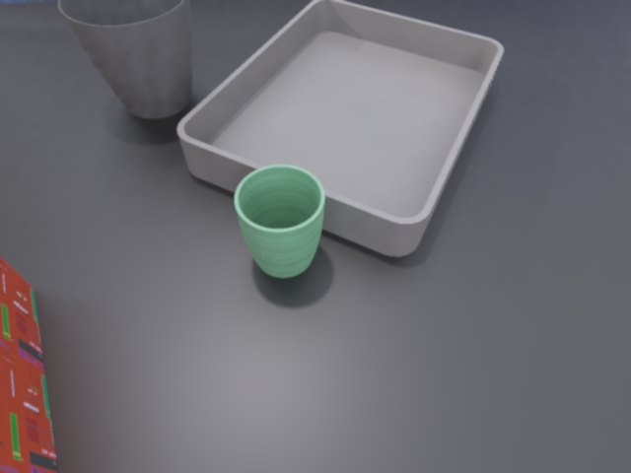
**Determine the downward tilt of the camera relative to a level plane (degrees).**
54

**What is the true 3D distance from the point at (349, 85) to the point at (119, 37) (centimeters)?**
19.0

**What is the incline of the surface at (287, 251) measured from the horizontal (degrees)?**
87

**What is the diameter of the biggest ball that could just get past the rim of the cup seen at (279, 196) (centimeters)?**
4.6

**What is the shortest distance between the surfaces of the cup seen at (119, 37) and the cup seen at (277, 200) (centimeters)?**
13.5

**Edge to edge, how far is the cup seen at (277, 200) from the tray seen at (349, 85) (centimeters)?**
0.5

